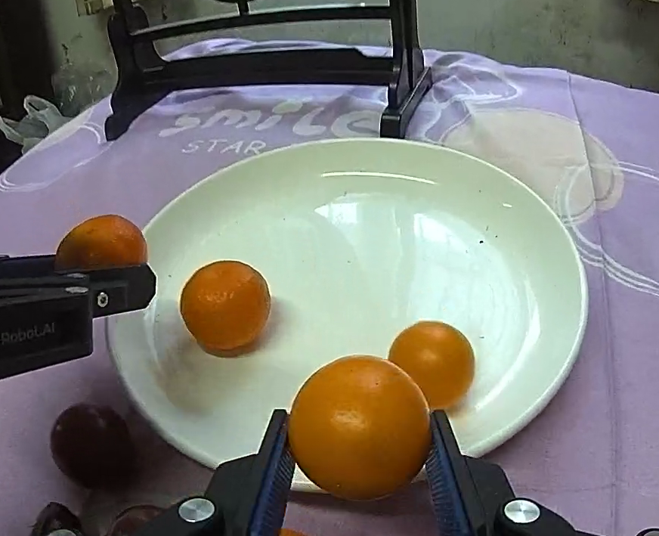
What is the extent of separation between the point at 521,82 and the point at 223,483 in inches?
19.25

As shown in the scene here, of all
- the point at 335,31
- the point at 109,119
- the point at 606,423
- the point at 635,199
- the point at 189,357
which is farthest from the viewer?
the point at 335,31

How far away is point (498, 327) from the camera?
0.739 ft

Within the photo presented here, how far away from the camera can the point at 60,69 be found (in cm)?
133.0

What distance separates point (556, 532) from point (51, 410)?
0.854 feet

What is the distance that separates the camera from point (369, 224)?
0.986ft

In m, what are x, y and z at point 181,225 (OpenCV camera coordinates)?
(-0.097, -0.029, 0.295)

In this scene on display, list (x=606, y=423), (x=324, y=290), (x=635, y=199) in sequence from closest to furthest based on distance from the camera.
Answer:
(x=606, y=423) → (x=324, y=290) → (x=635, y=199)

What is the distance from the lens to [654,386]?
18.5 centimetres

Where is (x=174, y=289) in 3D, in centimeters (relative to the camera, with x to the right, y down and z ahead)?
(-9.3, 1.2, 27.0)

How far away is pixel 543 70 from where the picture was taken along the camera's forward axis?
18.28 inches

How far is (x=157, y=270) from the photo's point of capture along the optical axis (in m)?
0.271

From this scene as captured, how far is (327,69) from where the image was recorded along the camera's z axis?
441 mm

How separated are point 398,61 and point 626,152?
0.214 meters

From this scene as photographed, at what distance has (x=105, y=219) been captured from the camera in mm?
182

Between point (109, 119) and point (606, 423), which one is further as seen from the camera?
point (109, 119)

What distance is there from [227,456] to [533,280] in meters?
0.182

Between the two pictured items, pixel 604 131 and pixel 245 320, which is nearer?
pixel 245 320

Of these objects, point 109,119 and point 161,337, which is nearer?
point 161,337

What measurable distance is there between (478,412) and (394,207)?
0.530ft

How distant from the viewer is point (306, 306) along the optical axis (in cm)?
25.5

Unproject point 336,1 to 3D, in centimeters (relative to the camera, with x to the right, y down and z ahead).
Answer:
(0.7, -62.8, 97.0)

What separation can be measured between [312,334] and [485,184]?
151mm
